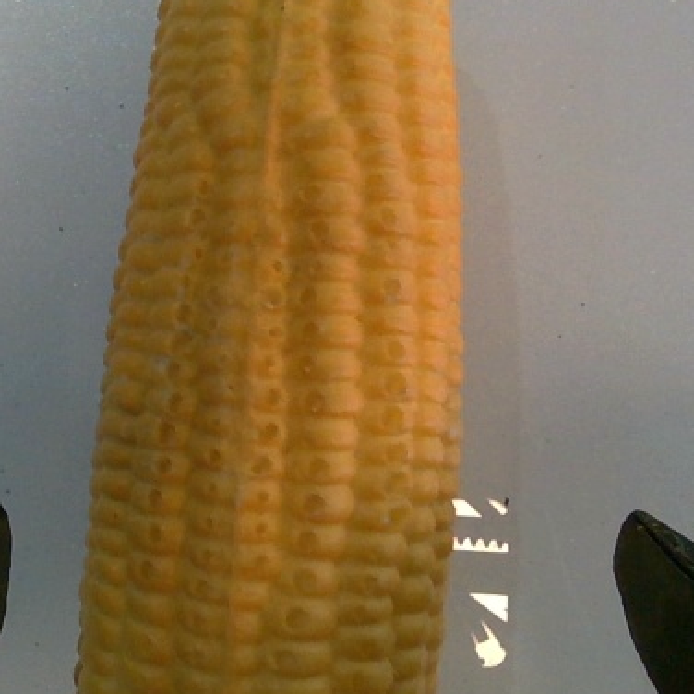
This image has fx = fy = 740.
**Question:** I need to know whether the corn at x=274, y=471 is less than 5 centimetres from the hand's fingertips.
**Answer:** Yes.

